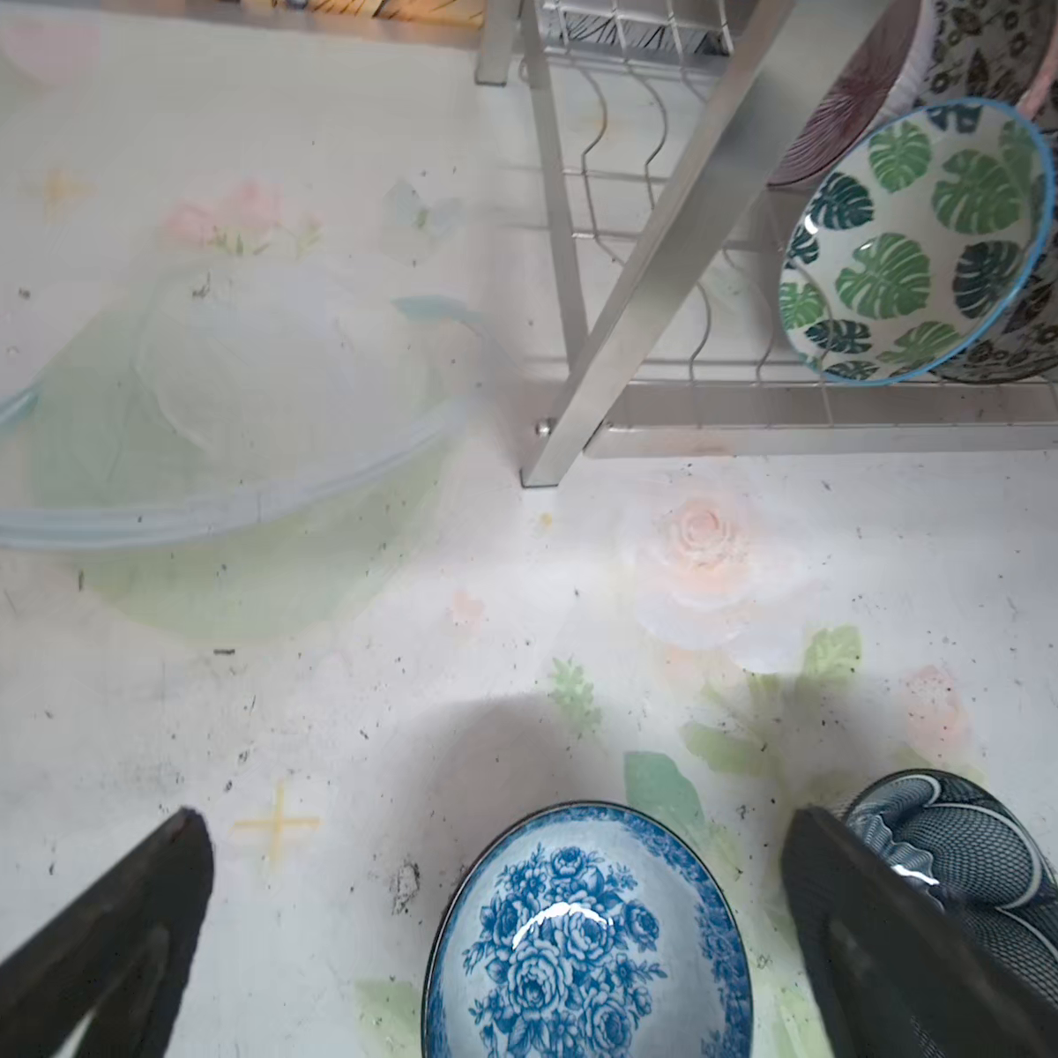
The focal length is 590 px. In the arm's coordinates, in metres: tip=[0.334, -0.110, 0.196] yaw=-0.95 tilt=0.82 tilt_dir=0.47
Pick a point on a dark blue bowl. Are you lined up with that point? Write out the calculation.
Dark blue bowl: pixel (987, 871)
Spot straight below the gripper: (429, 780)
Error right in the image ~ 0.241 m
Error up in the image ~ -0.036 m
Image right, in the arm's axes = (cos(yaw), sin(yaw)) = (cos(-0.95), sin(-0.95)) = (0.582, -0.813)
Image up, in the arm's axes = (-sin(yaw), cos(yaw)) = (0.813, 0.582)
Move = error right * image right + error up * image up = 0.241 * (0.582, -0.813) + (-0.036) * (0.813, 0.582) = (0.111, -0.217) m
Target = tip + move = (0.334, -0.110) + (0.111, -0.217) = (0.445, -0.327) m
Length of the move = sqrt(0.111**2 + (-0.217)**2) = 0.244 m
Lined up (within 0.02 m)? 0.244 >= 0.02, so no
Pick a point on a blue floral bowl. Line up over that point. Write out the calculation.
Blue floral bowl: pixel (584, 944)
Spot straight below the gripper: (429, 780)
Error right in the image ~ 0.067 m
Error up in the image ~ -0.060 m
Image right, in the arm's axes = (cos(yaw), sin(yaw)) = (cos(-0.95), sin(-0.95)) = (0.582, -0.813)
Image up, in the arm's axes = (-sin(yaw), cos(yaw)) = (0.813, 0.582)
Move = error right * image right + error up * image up = 0.067 * (0.582, -0.813) + (-0.060) * (0.813, 0.582) = (-0.010, -0.089) m
Target = tip + move = (0.334, -0.110) + (-0.010, -0.089) = (0.324, -0.199) m
Length of the move = sqrt((-0.010)**2 + (-0.089)**2) = 0.090 m
Lined up to begin with (within 0.02 m)? 0.090 >= 0.02, so no
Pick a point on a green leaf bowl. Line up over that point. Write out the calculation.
Green leaf bowl: pixel (914, 239)
Spot straight below the gripper: (429, 780)
Error right in the image ~ 0.250 m
Error up in the image ~ 0.253 m
Image right, in the arm's axes = (cos(yaw), sin(yaw)) = (cos(-0.95), sin(-0.95)) = (0.582, -0.813)
Image up, in the arm's axes = (-sin(yaw), cos(yaw)) = (0.813, 0.582)
Move = error right * image right + error up * image up = 0.250 * (0.582, -0.813) + 0.253 * (0.813, 0.582) = (0.351, -0.056) m
Target = tip + move = (0.334, -0.110) + (0.351, -0.056) = (0.685, -0.166) m
Length of the move = sqrt(0.351**2 + (-0.056)**2) = 0.355 m
Lined up to begin with (within 0.02 m)? 0.355 >= 0.02, so no
